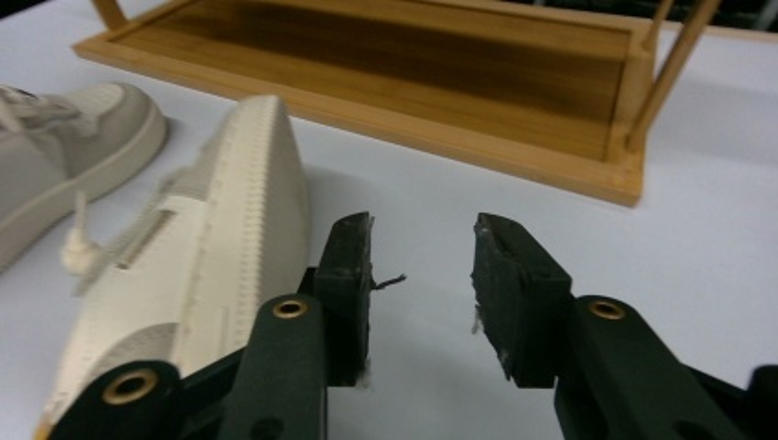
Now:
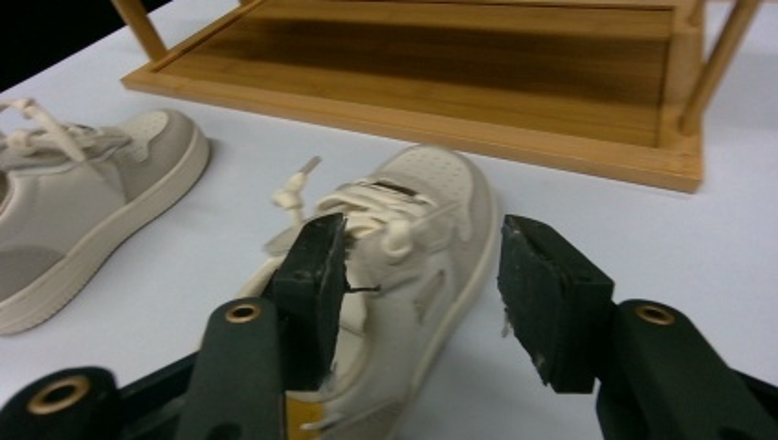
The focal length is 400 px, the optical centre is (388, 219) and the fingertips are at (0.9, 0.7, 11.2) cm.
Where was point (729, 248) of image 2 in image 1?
[660, 260]
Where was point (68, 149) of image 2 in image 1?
[4, 118]
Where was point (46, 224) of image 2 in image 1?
out of view
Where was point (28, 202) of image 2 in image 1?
out of view
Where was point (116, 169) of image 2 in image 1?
[59, 142]
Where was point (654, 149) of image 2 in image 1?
[601, 163]
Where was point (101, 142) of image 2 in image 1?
[44, 112]
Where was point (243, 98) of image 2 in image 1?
[206, 78]
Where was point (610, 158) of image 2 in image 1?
[560, 169]
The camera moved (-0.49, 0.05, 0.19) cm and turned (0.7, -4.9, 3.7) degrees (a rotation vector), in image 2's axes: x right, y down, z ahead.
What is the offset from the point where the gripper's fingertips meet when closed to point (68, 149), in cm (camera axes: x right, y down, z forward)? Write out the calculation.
In image 1: (4, 118)
Lens distortion: small
Without the rotation = (4, 118) rotated by (-0.7, 4.9, -3.7) degrees = (61, 152)
Shift in x = 61 - 68 = -7 px, too small to triangulate
Estimated depth ≈ 19.7 cm
Right of the camera = (x - centre x) · depth / focal length = (68 - 388) · 19.7 / 400 = -15.8 cm
Down from the camera = (y - centre y) · depth / focal length = (149 - 219) · 19.7 / 400 = -3.4 cm
From the fingertips = (right, down, depth) - fingertips = (-15.8, -3.4, 19.7) - (0.9, 0.7, 11.2) = (-16.7, -4.1, 8.5) cm
Between the fingers? no
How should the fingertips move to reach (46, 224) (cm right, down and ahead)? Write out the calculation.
In image 1: out of view, so can't triangulate
Estimated depth ≈ 19.6 cm
Right of the camera ≈ -16.9 cm
Down from the camera ≈ 0.3 cm
From the fingertips = (right, down, depth) - fingertips = (-16.9, 0.3, 19.6) - (0.9, 0.7, 11.2) = (-17.8, -0.4, 8.4) cm
Between the fingers? no
